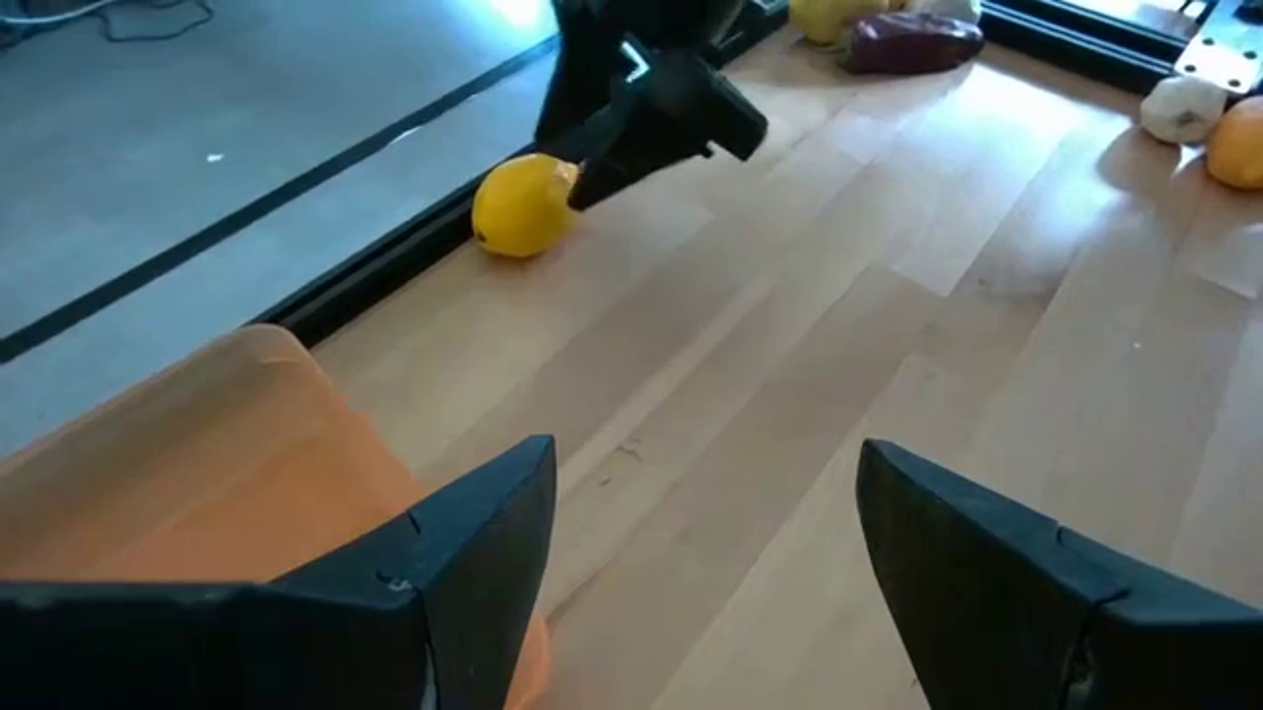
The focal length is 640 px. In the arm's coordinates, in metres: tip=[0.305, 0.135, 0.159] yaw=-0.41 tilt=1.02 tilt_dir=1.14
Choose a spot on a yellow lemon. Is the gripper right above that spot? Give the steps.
Yellow lemon: pixel (523, 217)
Spot straight below the gripper: (645, 689)
Gap right in the picture ≈ -0.068 m
Gap up in the picture ≈ 0.226 m
Picture right, in the arm's axes = (cos(yaw), sin(yaw)) = (cos(-0.41), sin(-0.41)) = (0.917, -0.399)
Picture up, in the arm's axes = (-sin(yaw), cos(yaw)) = (0.399, 0.917)
Move = gap right × picture right + gap up × picture up = -0.068 × (0.917, -0.399) + 0.226 × (0.399, 0.917) = (0.028, 0.234) m
Goal = tip + move = (0.305, 0.135) + (0.028, 0.234) = (0.333, 0.369) m
Length of the move = √(0.028² + 0.234²) = 0.236 m
Lined up (within 0.02 m)? 0.236 ≥ 0.02, so no
